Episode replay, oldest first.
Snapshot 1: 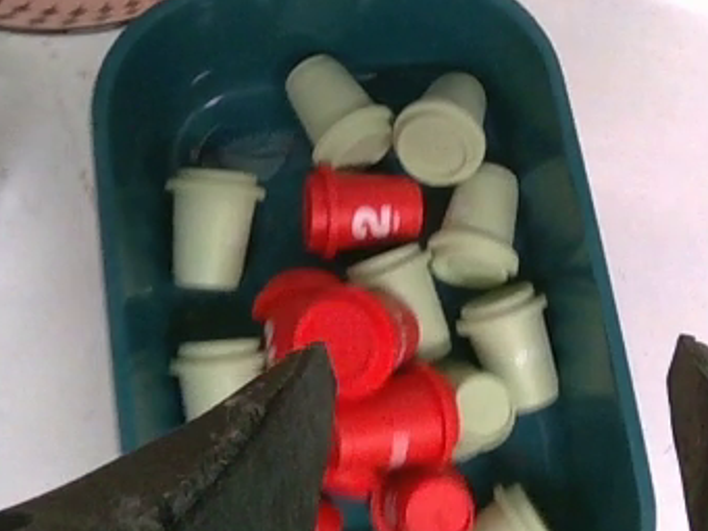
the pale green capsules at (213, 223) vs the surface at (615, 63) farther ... The surface at (615, 63)
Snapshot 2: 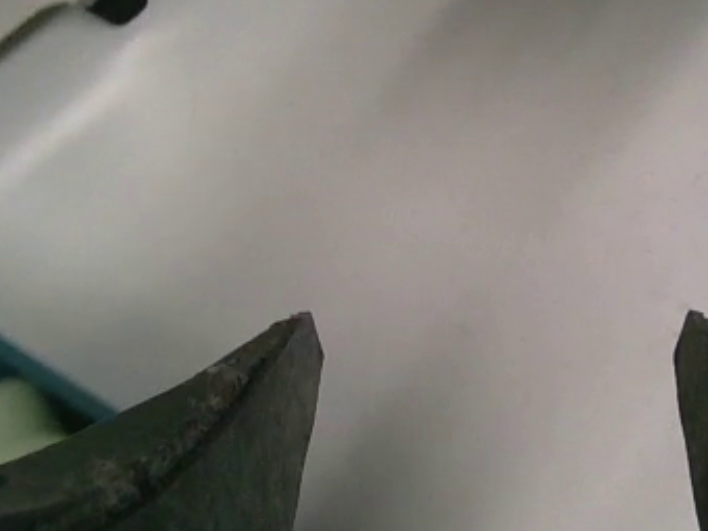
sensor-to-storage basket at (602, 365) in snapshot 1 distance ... 27.6 cm
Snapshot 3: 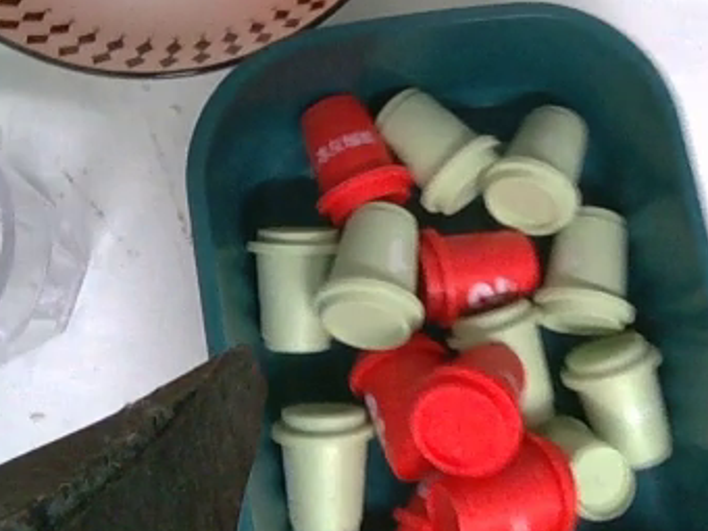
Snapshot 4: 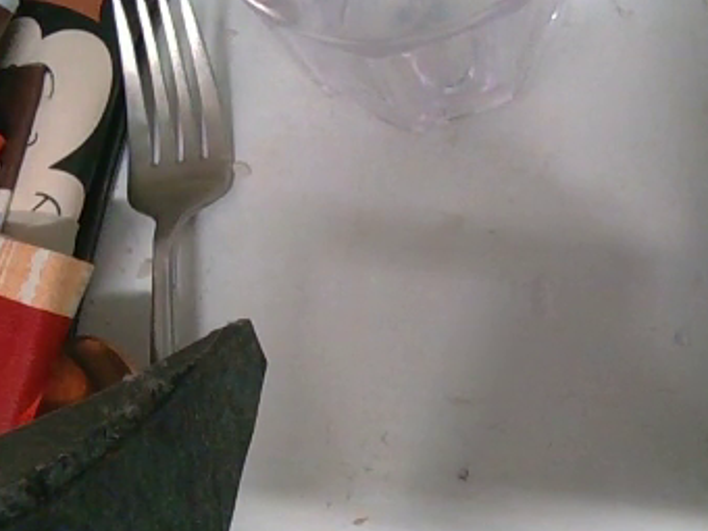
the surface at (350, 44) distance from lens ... 15.2 cm
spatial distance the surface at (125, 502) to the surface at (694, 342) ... 12.8 cm
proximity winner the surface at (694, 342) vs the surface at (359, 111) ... The surface at (694, 342)
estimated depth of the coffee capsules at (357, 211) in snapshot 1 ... 31.1 cm
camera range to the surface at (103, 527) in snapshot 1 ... 7.6 cm
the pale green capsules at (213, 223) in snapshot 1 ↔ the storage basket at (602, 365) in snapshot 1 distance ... 15.1 cm
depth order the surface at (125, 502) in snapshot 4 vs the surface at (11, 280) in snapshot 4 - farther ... The surface at (11, 280) in snapshot 4
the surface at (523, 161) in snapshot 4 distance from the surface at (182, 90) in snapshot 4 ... 8.9 cm
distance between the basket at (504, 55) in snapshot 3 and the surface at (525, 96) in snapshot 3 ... 3.4 cm
